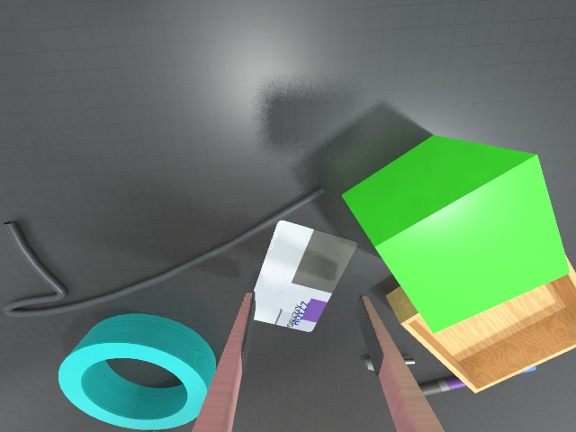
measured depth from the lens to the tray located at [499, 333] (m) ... 0.19
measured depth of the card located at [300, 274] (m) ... 0.16
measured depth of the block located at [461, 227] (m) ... 0.09
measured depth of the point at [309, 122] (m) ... 0.12
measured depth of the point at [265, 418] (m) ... 0.24
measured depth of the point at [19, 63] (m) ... 0.11
